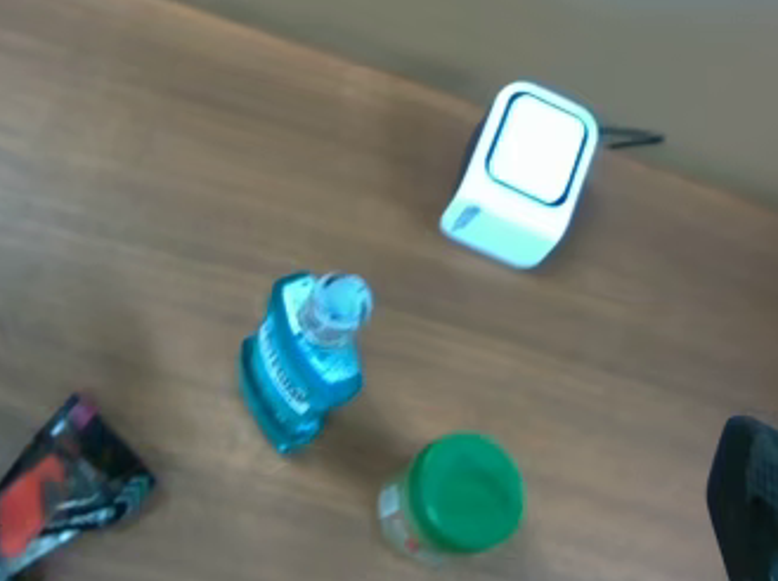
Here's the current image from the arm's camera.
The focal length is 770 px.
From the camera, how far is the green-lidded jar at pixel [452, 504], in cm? 43.7 centimetres
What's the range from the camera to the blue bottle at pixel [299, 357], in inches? 16.4 inches
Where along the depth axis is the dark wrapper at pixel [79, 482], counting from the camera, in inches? 17.9 inches
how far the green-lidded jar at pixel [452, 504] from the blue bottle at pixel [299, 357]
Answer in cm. 12.6 centimetres
